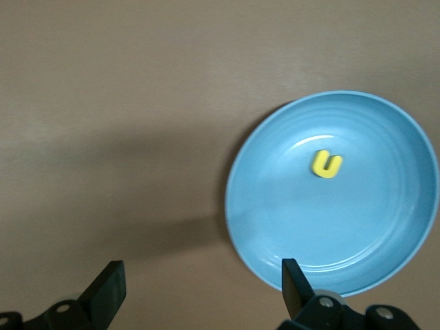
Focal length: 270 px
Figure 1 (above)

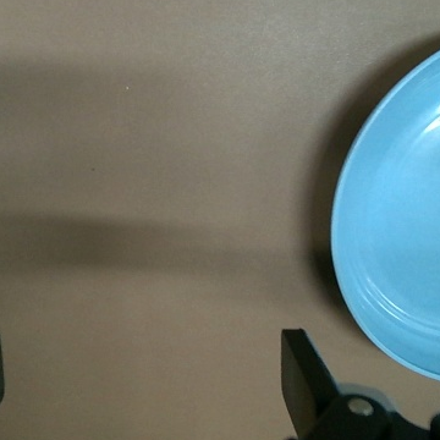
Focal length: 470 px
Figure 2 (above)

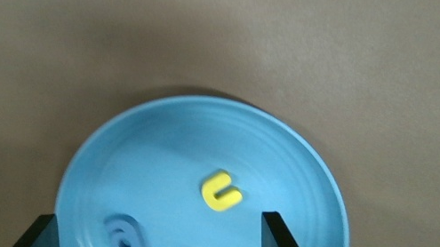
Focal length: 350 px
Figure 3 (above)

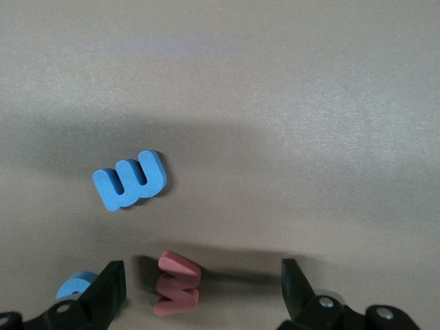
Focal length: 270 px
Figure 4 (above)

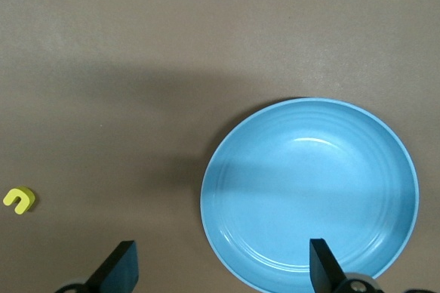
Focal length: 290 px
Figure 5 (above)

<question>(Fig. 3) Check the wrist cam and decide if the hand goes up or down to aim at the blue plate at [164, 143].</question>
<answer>up</answer>
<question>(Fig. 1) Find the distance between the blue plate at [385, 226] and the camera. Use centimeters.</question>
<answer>26 centimetres</answer>
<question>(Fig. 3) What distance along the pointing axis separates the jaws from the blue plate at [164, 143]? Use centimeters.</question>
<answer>8 centimetres</answer>
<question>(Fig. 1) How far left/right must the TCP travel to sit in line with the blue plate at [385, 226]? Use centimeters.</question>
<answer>right by 18 centimetres</answer>
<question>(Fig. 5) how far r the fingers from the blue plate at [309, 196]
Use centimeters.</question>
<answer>14 centimetres</answer>
